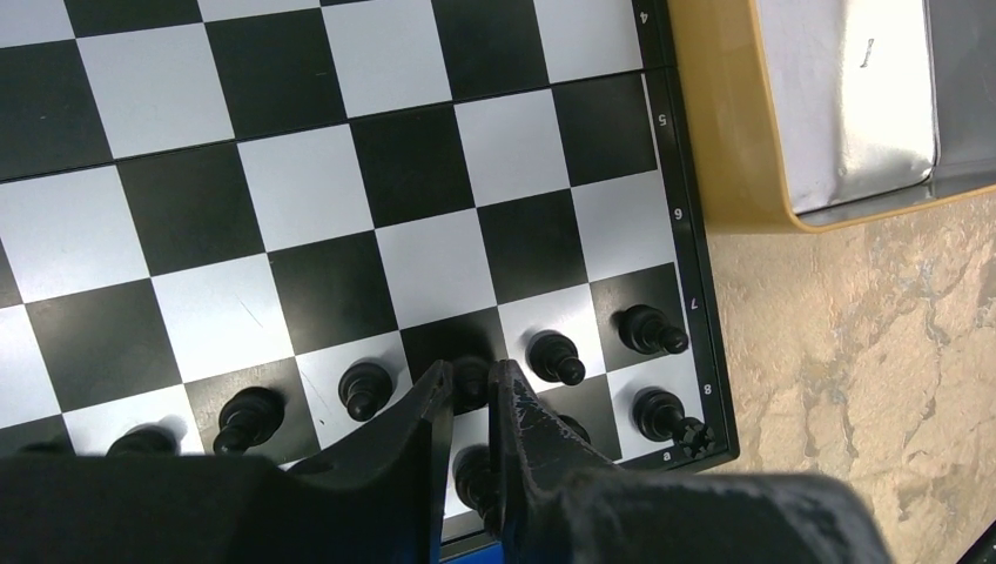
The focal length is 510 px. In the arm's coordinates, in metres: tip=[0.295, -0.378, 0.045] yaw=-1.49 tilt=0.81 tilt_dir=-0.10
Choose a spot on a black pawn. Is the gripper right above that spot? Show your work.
Black pawn: at (364, 384)
Spot straight below the gripper: (474, 365)
Error right in the picture ≈ -0.033 m
Error up in the picture ≈ -0.004 m
Picture right, in the arm's axes = (cos(yaw), sin(yaw)) = (cos(-1.49), sin(-1.49)) = (0.081, -0.997)
Picture up, in the arm's axes = (-sin(yaw), cos(yaw)) = (0.997, 0.081)
Move = error right · picture right + error up · picture up = -0.033 · (0.081, -0.997) + (-0.004) · (0.997, 0.081) = (-0.007, 0.033) m
Target = tip + move = (0.295, -0.378) + (-0.007, 0.033) = (0.288, -0.345) m
Length of the move = √((-0.007)² + 0.033²) = 0.034 m
Lined up (within 0.02 m)? 0.034 ≥ 0.02, so no
